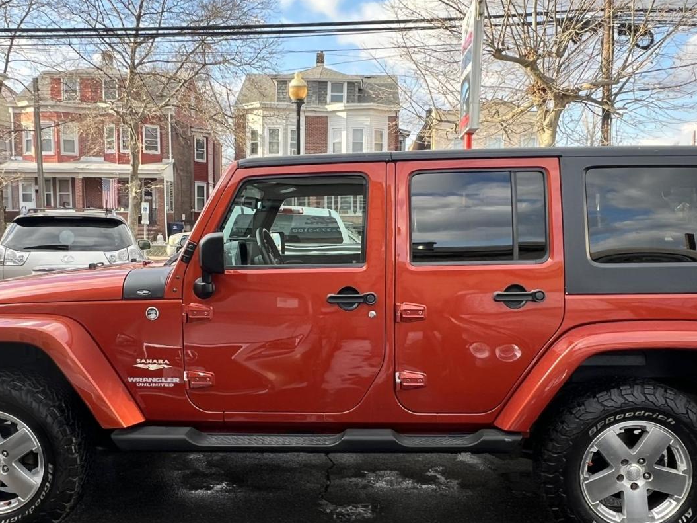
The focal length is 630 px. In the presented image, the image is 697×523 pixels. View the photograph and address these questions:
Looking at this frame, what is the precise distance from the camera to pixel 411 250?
3.16 meters

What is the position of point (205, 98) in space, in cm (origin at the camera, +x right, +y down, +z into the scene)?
(-551, -625, 2439)

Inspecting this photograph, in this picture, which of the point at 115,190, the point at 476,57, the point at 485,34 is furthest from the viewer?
the point at 115,190

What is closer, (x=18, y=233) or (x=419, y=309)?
(x=419, y=309)

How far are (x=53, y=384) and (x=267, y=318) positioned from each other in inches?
46.4

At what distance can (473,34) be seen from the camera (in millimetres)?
6699

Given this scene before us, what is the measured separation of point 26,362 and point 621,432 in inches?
122

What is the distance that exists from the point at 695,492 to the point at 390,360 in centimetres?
159

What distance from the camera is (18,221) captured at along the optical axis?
25.0 ft

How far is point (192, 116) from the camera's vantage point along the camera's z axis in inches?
1026

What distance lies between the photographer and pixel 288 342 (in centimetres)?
313

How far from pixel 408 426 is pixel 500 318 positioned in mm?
736

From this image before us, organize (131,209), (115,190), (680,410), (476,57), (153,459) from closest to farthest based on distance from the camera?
(680,410) < (153,459) < (476,57) < (131,209) < (115,190)

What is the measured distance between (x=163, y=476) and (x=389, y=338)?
1.97 m

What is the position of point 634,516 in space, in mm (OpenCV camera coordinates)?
(1393, 1243, 3025)

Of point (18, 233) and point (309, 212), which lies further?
point (18, 233)

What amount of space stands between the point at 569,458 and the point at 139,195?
31601mm

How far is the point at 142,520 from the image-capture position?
3409 mm

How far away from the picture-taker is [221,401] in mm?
3186

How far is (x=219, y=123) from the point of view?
24.8 meters

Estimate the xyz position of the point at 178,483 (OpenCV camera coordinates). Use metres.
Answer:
(-1.08, 1.41, 3.92)

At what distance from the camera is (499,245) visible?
10.4 feet

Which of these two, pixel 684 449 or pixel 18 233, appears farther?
pixel 18 233
